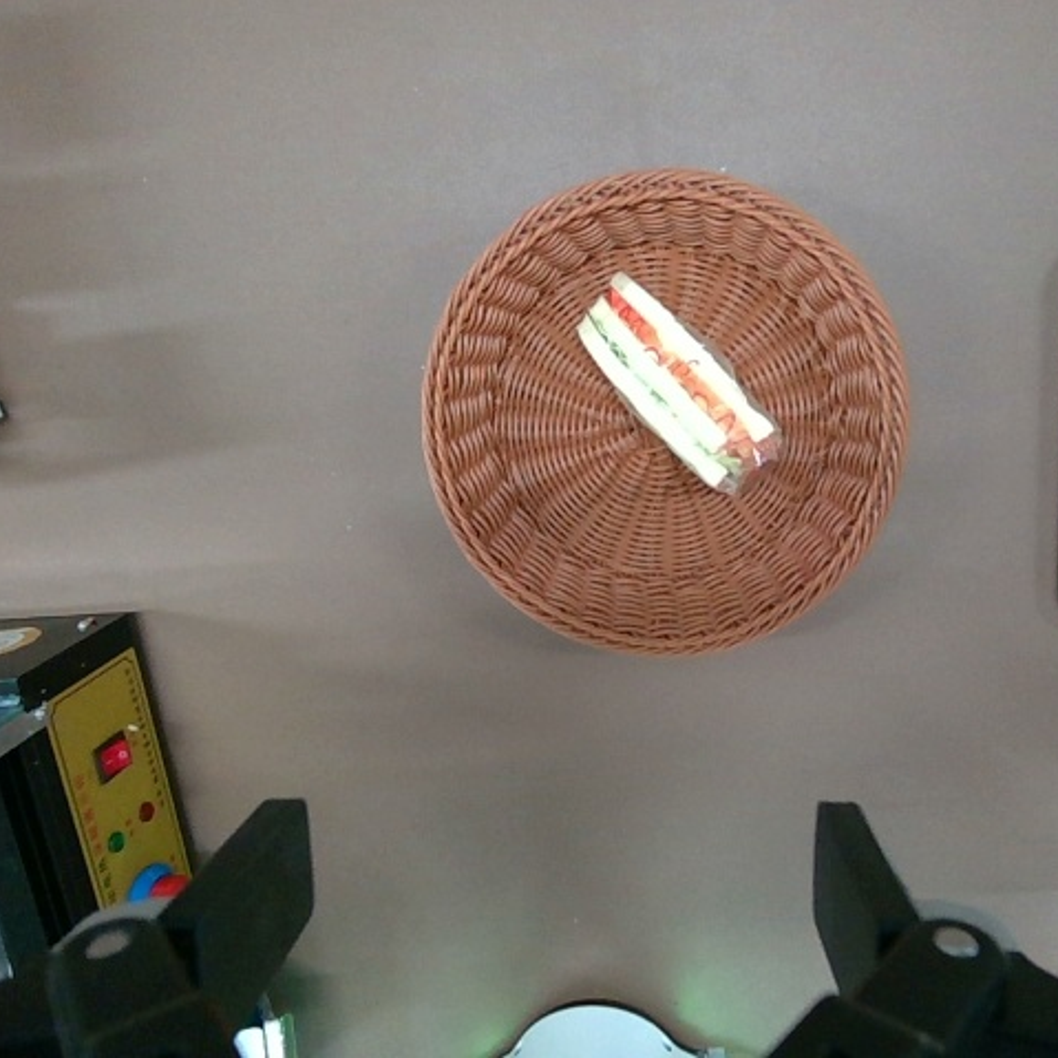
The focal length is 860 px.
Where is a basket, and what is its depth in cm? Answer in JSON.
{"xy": [517, 506], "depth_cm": 57.6}
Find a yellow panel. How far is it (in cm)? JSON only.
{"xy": [109, 771], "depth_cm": 58.6}
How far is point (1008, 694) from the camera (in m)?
0.61
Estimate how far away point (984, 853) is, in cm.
64.7
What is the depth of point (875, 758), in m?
0.63
